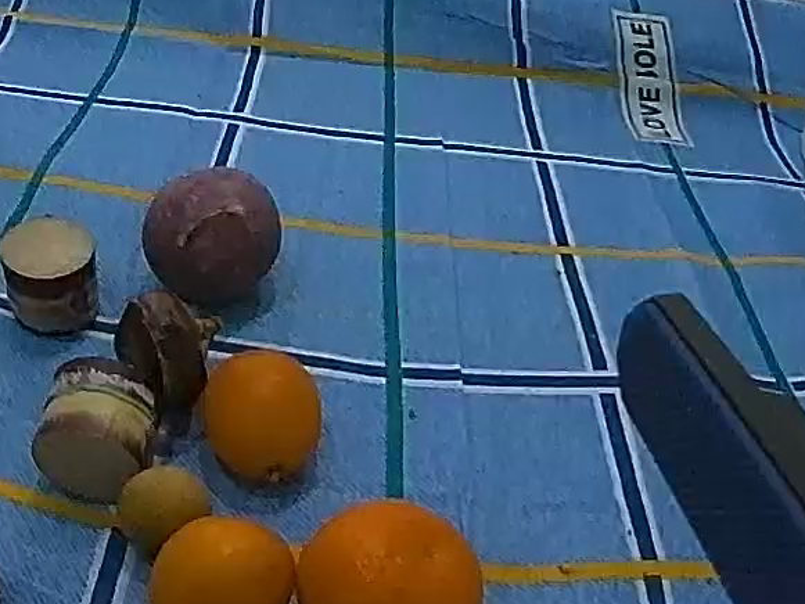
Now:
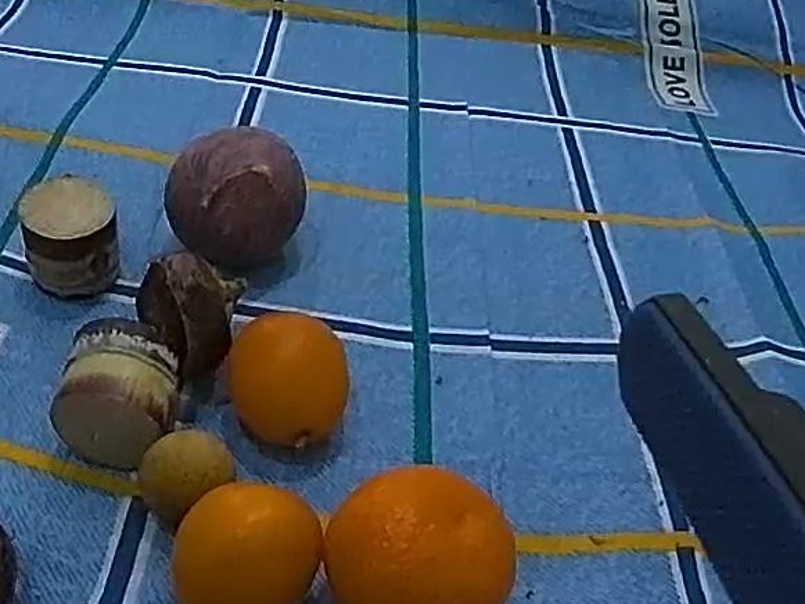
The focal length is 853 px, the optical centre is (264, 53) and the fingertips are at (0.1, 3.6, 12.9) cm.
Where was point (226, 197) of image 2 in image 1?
[202, 236]
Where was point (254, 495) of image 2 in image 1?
[229, 528]
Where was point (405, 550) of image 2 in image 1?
[374, 581]
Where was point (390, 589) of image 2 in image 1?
out of view
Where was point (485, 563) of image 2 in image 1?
[454, 592]
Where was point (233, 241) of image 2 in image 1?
[210, 279]
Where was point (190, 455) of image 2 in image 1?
[167, 489]
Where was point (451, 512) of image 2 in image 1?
[419, 544]
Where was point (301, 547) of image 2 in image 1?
[273, 578]
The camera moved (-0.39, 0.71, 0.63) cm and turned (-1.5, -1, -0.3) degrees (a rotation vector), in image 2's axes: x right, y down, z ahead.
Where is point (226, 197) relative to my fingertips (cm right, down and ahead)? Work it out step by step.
In image 1: (202, 236)
Lens distortion: too large to triangulate
Depth ~ 28.1 cm
Right of the camera = (x - centre x) * depth / focal length = (226 - 264) * 28.1 / 853 = -1.3 cm
Down from the camera = (y - centre y) * depth / focal length = (197 - 53) * 28.1 / 853 = 4.7 cm
From the fingertips = (right, down, depth) - fingertips = (-1.3, 4.7, 28.1) - (0.1, 3.6, 12.9) = (-1.4, 1.1, 15.2) cm
Between the fingers? no
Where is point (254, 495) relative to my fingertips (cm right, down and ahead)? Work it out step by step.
In image 1: (229, 528)
Lens distortion: too large to triangulate
Depth ~ 18.1 cm
Right of the camera ~ -0.2 cm
Down from the camera ~ 10.4 cm
From the fingertips = (right, down, depth) - fingertips = (-0.2, 10.4, 18.1) - (0.1, 3.6, 12.9) = (-0.3, 6.8, 5.2) cm
Between the fingers? no
